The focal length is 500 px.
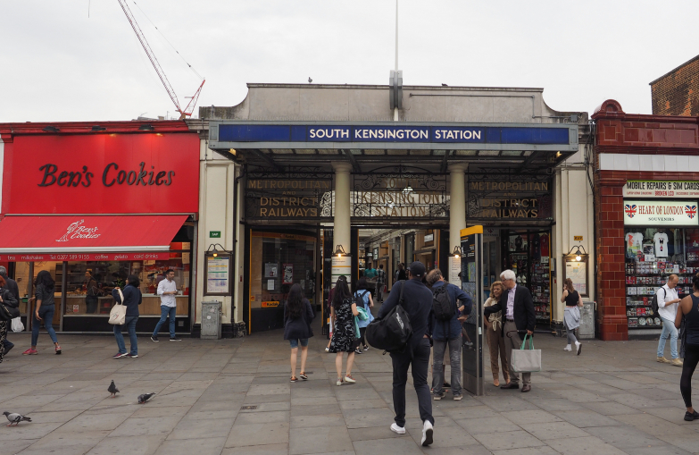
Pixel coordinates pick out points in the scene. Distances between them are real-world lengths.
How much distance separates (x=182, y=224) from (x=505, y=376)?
8.98m

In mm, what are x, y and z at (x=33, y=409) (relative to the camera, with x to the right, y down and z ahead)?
(-4059, 2340, 6416)

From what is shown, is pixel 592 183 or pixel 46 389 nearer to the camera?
pixel 46 389

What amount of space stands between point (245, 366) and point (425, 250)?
10899 mm

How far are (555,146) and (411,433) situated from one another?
7.98 m

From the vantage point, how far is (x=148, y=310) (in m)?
13.3

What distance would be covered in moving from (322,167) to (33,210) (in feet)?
25.9

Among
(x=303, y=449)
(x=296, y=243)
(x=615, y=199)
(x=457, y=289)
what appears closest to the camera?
(x=303, y=449)

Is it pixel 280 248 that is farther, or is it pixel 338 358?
pixel 280 248

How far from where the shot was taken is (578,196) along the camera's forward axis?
1310 centimetres

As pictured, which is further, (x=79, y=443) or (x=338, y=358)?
(x=338, y=358)

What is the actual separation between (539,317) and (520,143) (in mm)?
5650

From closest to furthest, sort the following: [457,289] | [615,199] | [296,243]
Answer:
[457,289]
[615,199]
[296,243]

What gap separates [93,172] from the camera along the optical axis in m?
13.5

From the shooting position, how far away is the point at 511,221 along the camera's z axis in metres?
13.6

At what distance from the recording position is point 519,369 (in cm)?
676

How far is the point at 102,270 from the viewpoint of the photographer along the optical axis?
13744mm

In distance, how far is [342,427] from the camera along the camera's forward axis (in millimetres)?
5500

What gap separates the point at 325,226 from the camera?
1444cm

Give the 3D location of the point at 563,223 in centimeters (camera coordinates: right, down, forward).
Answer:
(569, -10, 1308)

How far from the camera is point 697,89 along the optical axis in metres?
19.1

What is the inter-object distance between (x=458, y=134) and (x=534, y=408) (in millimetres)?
6456

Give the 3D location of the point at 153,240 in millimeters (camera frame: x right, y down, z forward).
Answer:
(-4794, 328, 12190)
